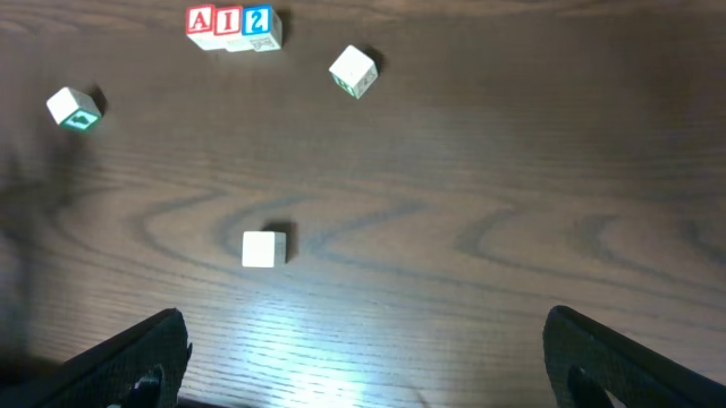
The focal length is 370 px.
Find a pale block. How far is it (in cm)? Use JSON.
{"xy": [263, 243], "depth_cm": 31.9}
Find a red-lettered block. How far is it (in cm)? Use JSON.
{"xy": [208, 37], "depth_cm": 36.1}
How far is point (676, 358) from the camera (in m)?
0.282
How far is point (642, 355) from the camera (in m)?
0.065
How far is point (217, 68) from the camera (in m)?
0.383
